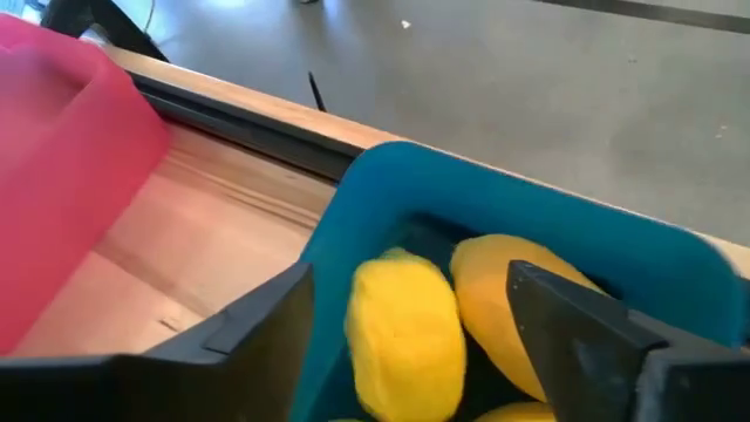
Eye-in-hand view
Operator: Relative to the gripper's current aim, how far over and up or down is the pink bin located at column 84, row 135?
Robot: 6.6 inches to the left and 0.9 inches up.
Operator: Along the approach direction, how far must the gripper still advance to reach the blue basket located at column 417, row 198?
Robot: 2.4 inches.
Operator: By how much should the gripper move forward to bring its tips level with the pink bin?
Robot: 4.1 inches.
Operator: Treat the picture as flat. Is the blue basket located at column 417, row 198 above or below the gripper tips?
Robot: Above.
